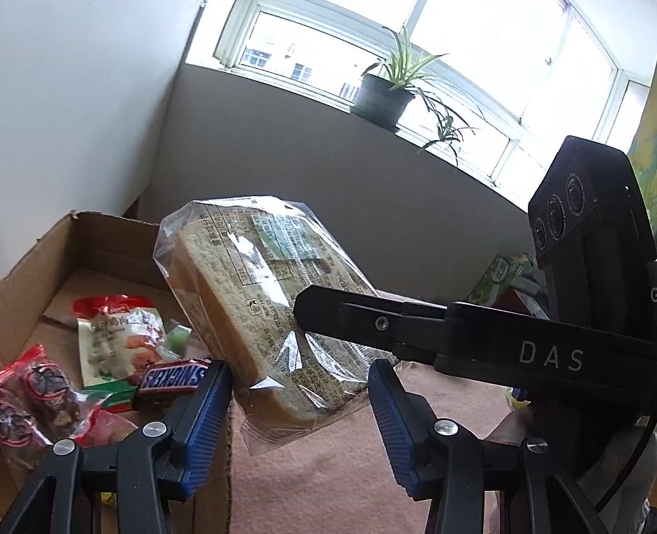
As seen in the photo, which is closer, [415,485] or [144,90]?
[415,485]

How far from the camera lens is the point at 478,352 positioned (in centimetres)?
7.5

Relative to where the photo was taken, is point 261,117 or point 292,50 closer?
point 261,117

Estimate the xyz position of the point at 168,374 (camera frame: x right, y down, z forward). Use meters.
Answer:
(-0.096, 0.064, 0.170)

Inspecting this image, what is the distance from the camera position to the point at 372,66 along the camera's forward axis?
2.062 ft

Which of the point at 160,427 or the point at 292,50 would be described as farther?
the point at 292,50

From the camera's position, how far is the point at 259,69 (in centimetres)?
126.7

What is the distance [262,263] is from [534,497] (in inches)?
4.81

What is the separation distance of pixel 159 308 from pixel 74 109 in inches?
10.19

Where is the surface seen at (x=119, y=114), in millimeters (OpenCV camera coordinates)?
(-317, -245, 384)

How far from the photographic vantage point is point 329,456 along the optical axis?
0.704 feet

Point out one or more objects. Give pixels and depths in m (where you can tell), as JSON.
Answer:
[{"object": "red sweet bag", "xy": [19, 409]}, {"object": "cardboard box", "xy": [18, 300]}, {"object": "green-and-white pouch", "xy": [118, 337], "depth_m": 0.194}]

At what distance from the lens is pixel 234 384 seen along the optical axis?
106 mm

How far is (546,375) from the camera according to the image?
0.220ft

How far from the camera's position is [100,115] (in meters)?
0.322

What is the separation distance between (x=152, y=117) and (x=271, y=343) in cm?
65.5

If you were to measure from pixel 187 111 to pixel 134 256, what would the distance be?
0.543 m

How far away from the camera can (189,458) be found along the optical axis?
0.063 meters
